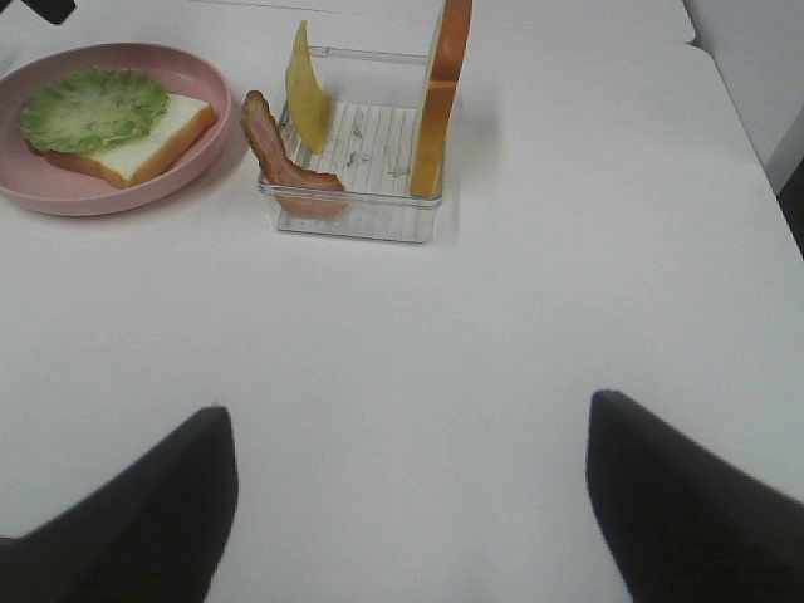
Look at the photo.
(1) What distance is the bread @ (130, 163) from the camera at?
(A) 48 cm
(B) 99 cm
Solution: (A)
(2) sideways move needed to align with the bread @ (130, 163)?
(A) right 20 cm
(B) left 20 cm
Solution: (B)
